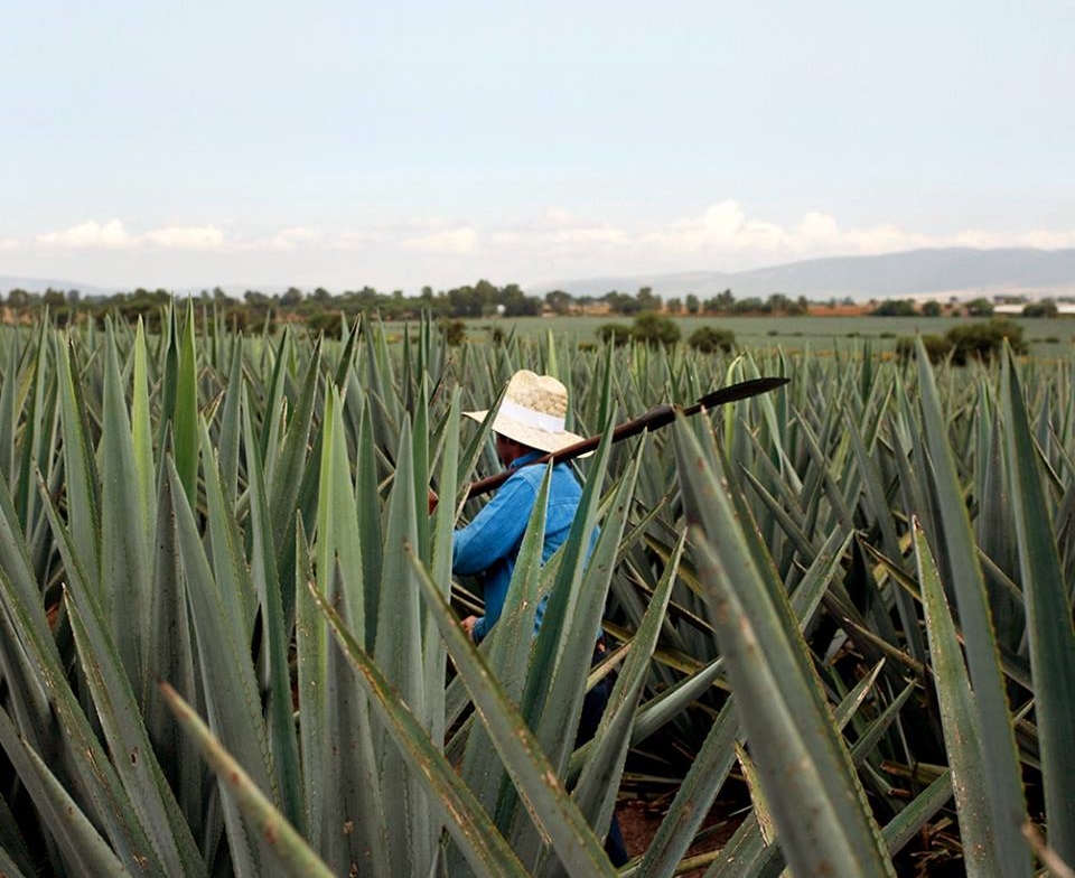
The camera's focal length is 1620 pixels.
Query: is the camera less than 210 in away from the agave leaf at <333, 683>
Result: Yep.
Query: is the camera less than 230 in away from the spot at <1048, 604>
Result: Yep.
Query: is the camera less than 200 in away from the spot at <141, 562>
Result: Yep.
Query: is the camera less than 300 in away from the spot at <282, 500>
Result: Yep.
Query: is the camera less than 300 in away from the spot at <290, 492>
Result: Yep.
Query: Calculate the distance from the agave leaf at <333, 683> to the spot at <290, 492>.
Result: 48.2 in.
